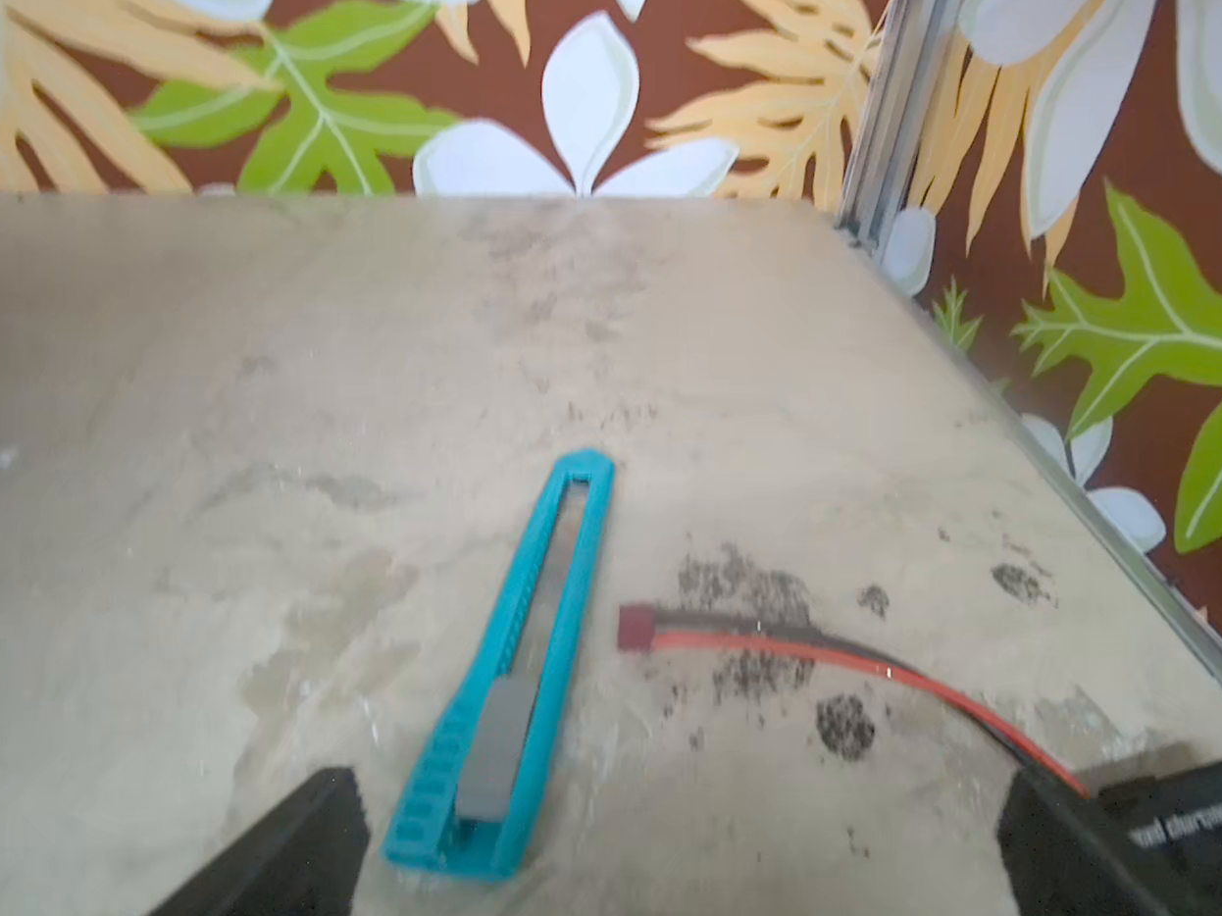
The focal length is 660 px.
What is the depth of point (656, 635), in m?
0.206
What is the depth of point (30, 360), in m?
0.280
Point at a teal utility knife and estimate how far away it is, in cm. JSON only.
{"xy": [463, 820], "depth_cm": 16.3}
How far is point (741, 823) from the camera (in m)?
0.179
